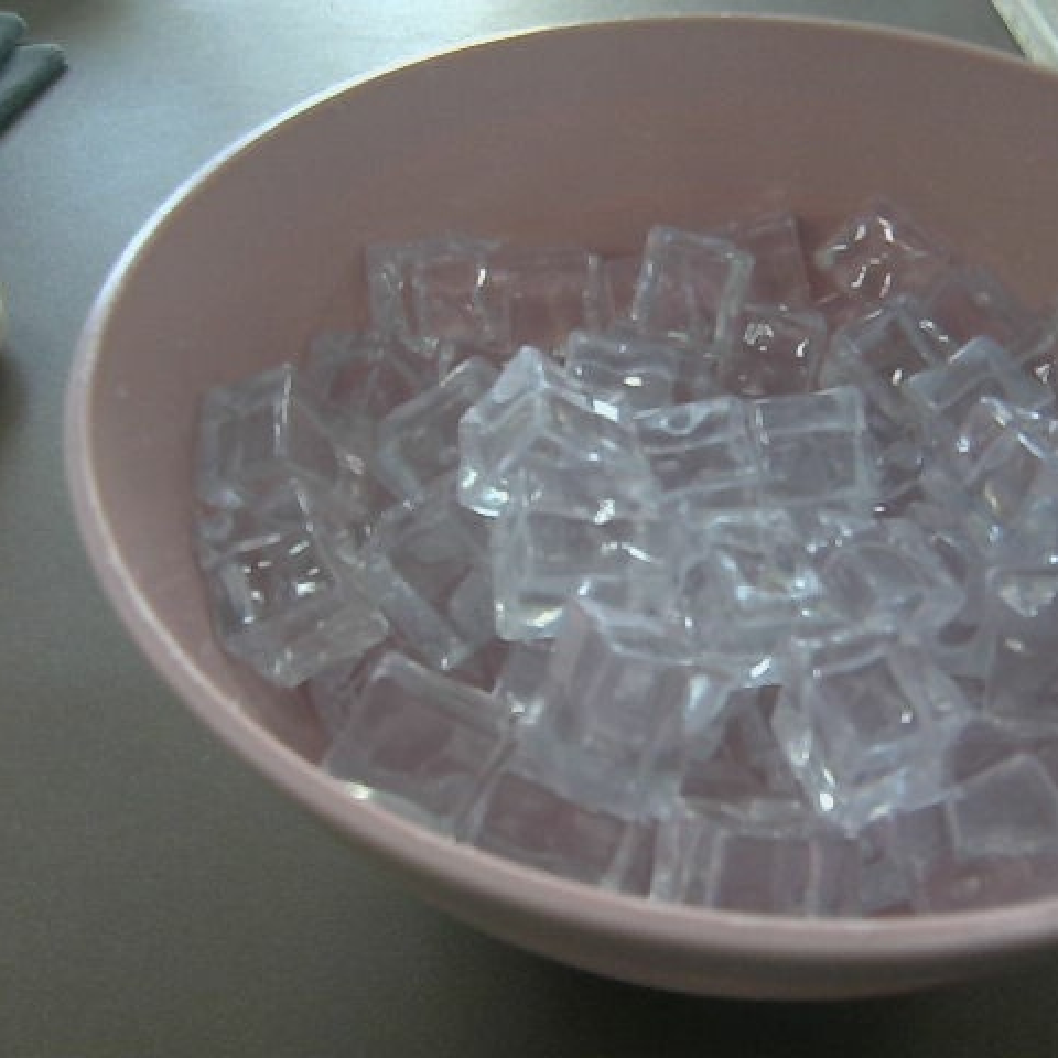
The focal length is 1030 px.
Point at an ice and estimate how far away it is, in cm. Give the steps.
Pixel: (691, 287)
Opposite edges: (679, 341), (703, 236)
Size in the image = sqrt((703 - 679)^2 + (341 - 236)^2) = 108 px
Real size: about 2.4 cm
Distance = focal length * real size / size in the image = 1030 * 2.4 / 108 = 22.9 cm
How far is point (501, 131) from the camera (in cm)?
22.7
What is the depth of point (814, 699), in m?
0.150
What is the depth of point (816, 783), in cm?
14.2
